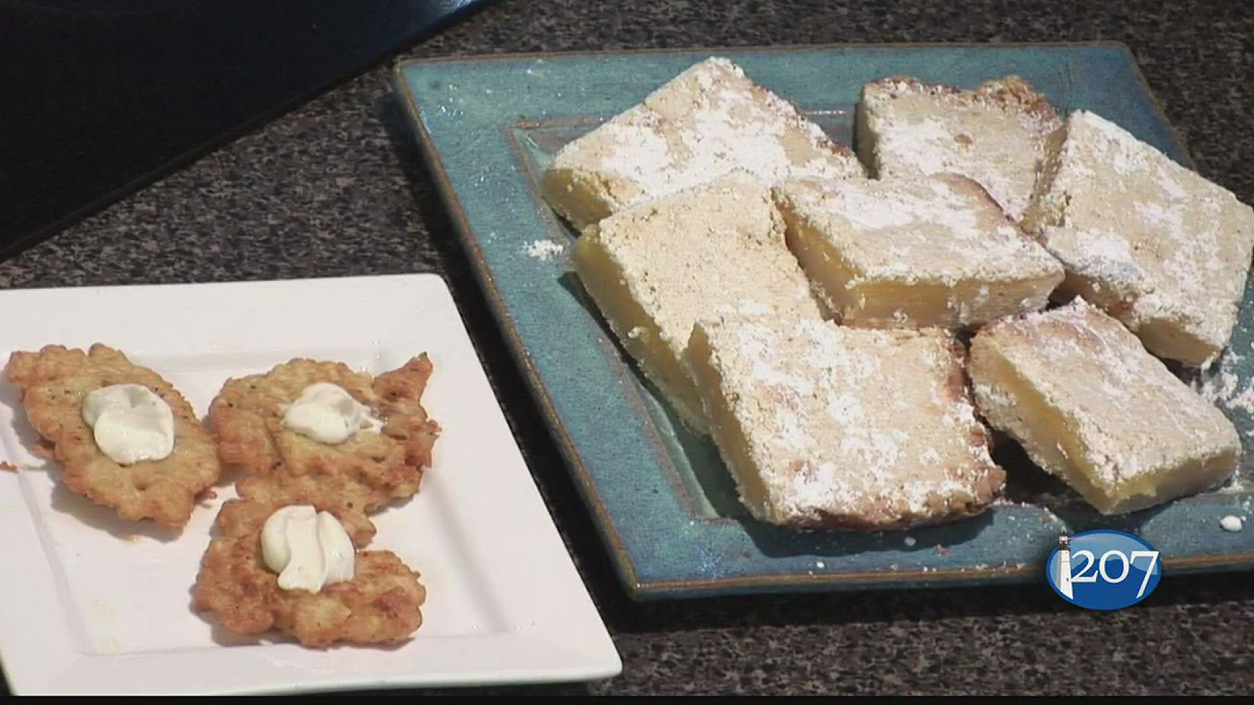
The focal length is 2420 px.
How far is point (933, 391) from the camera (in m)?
0.700
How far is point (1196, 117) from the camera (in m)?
0.927
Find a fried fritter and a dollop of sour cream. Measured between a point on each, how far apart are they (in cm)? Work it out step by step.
Fried fritter: pixel (305, 610), depth ≈ 59.3 cm
Dollop of sour cream: pixel (329, 414), depth ≈ 64.3 cm
Offset across the image ≈ 4.7 cm
Depth offset = 64.3 − 59.3 = 5.0 cm
Distance = √(offset across the image² + depth offset²) = √(4.7² + 5.0²) = 6.9 cm
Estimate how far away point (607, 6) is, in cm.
91.6
